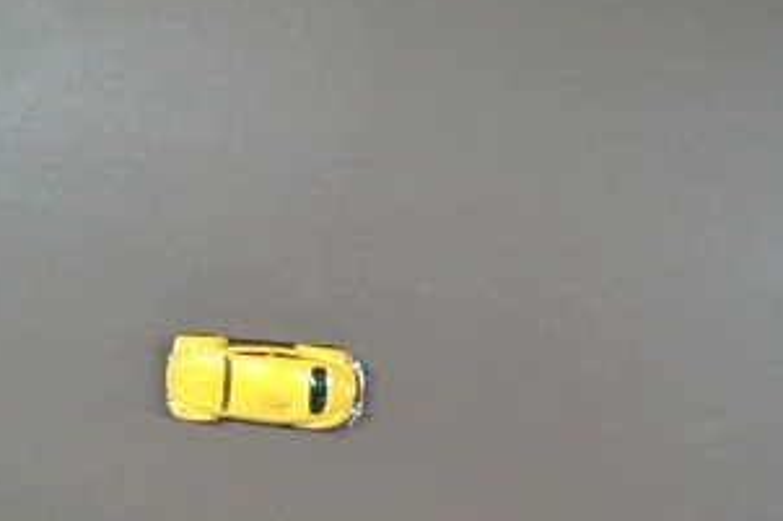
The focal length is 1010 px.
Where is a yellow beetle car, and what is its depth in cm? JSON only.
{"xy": [252, 382], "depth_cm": 53.6}
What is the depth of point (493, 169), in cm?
55.6
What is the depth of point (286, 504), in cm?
58.4
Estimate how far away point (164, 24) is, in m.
0.55
